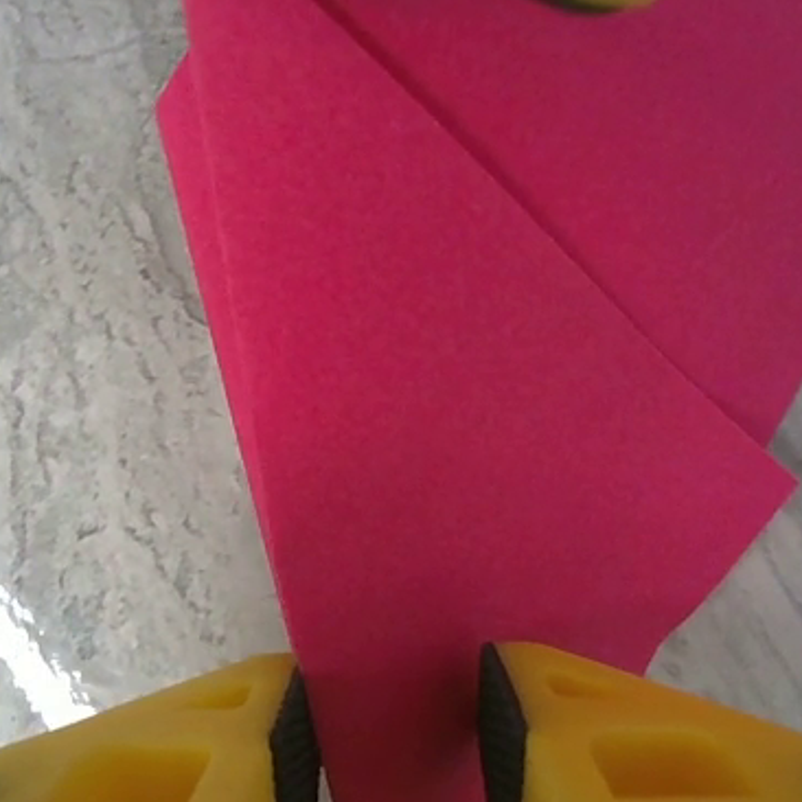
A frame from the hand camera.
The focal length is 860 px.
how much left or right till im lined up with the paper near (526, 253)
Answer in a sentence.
The TCP must translate sideways to align with the paper near (526, 253), by 0.6 inches right.
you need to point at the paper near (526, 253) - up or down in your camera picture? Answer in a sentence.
Going by the hand-eye camera, the hand must shift toward the paper near (526, 253) up.
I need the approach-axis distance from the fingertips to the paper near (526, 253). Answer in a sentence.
Measured along the approach axis, the fingertips are short of the paper near (526, 253) by 1.0 inches.
